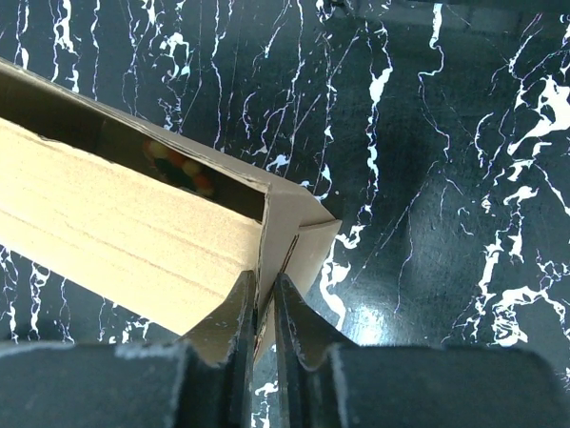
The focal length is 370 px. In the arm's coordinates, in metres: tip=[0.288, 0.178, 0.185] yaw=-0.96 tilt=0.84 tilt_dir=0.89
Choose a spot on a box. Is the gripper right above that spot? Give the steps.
Box: at (61, 186)
Where the gripper would land: (264, 281)
Gap right in the picture ≈ -0.097 m
Gap up in the picture ≈ 0.040 m
Picture right, in the arm's axes = (cos(yaw), sin(yaw)) = (cos(-0.96), sin(-0.96)) = (0.574, -0.819)
Picture up, in the arm's axes = (-sin(yaw), cos(yaw)) = (0.819, 0.574)
Move = gap right × picture right + gap up × picture up = -0.097 × (0.574, -0.819) + 0.040 × (0.819, 0.574) = (-0.023, 0.102) m
Goal = tip + move = (0.288, 0.178) + (-0.023, 0.102) = (0.265, 0.280) m
Length of the move = √((-0.023)² + 0.102²) = 0.105 m
Lined up (within 0.02 m)? 0.105 ≥ 0.02, so no
